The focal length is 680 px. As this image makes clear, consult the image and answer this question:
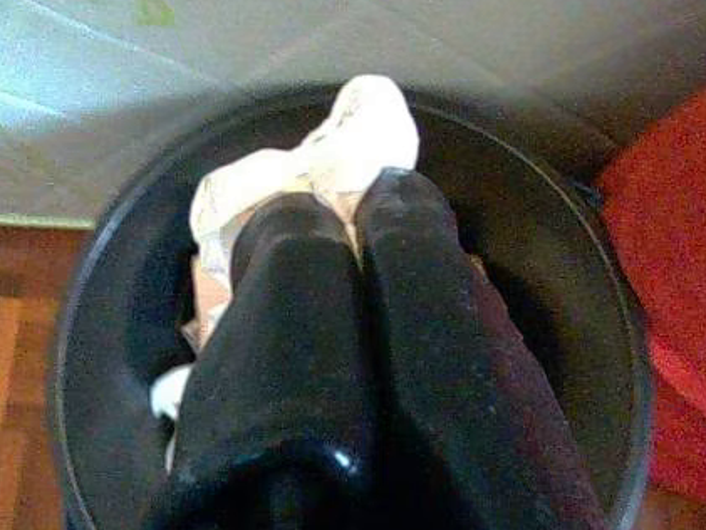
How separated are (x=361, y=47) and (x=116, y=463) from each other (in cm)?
25.4

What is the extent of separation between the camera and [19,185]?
529 mm

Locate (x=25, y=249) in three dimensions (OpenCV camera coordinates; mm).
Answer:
(-315, -15, 644)

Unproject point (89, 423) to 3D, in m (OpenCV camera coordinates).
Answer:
(-0.139, 0.084, 0.356)

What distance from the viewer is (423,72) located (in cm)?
33.4

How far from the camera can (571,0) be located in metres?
0.27

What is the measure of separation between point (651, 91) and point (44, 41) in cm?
29.6

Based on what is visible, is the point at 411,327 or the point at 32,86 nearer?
the point at 411,327

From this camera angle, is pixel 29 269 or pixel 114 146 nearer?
pixel 114 146

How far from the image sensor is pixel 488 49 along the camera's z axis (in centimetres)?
31.0

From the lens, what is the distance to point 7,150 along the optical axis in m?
0.46

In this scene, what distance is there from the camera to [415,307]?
6.4cm

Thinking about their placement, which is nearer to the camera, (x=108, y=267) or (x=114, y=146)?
(x=108, y=267)

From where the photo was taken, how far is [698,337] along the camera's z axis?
11.90 inches

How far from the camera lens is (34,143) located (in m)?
0.44

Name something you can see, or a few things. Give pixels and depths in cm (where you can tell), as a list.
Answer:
- white crumpled paper (346, 143)
- bin (589, 317): 36.6 cm

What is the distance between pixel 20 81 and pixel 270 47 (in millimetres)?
146

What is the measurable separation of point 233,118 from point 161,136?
0.305ft
